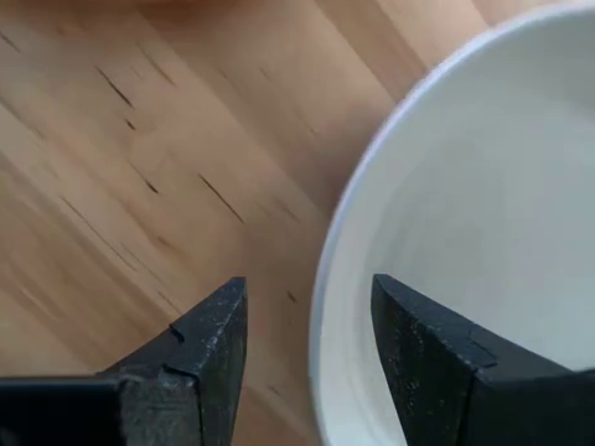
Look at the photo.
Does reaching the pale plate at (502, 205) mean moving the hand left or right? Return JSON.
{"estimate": "right"}
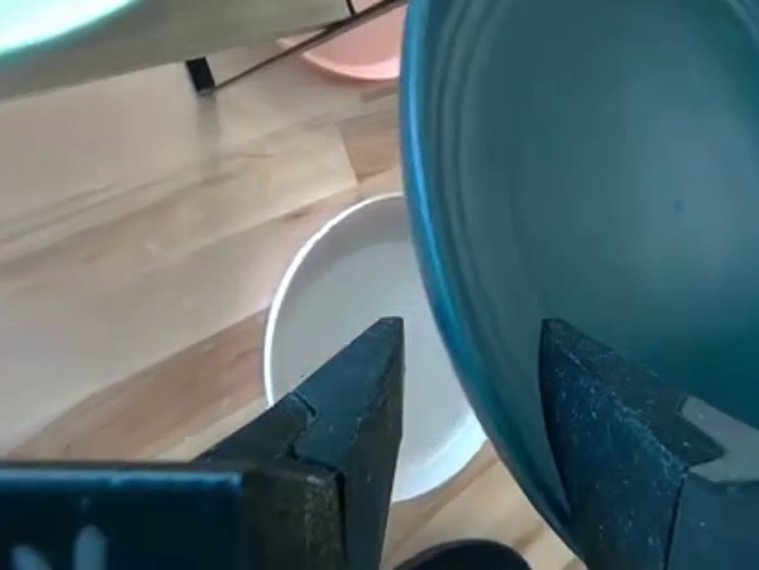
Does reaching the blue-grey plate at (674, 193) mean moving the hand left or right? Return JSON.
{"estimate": "right"}
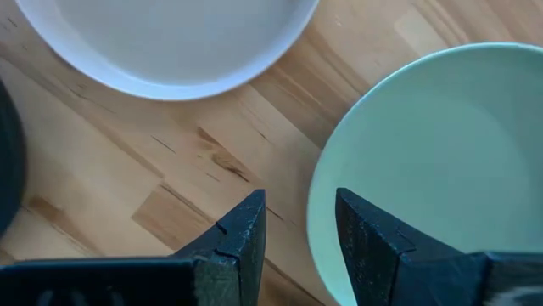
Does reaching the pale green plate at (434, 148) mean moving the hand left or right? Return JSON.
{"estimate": "right"}
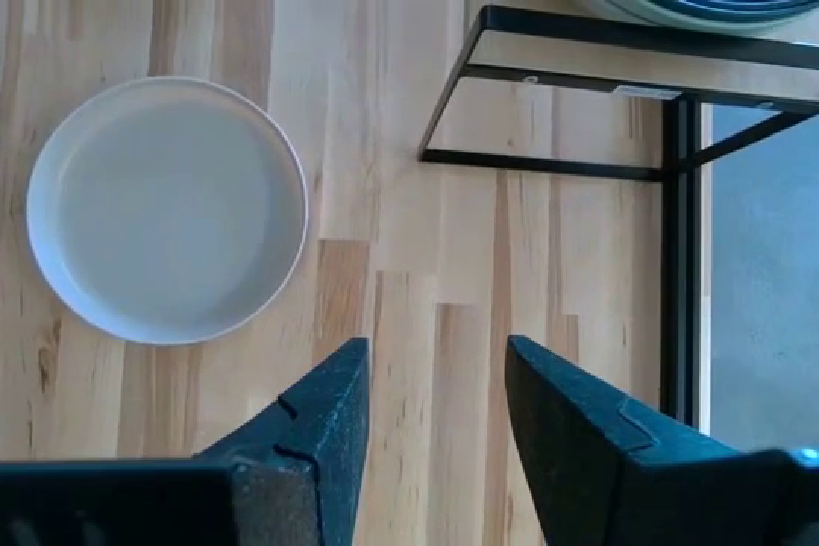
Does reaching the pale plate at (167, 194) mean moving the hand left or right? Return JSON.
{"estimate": "left"}
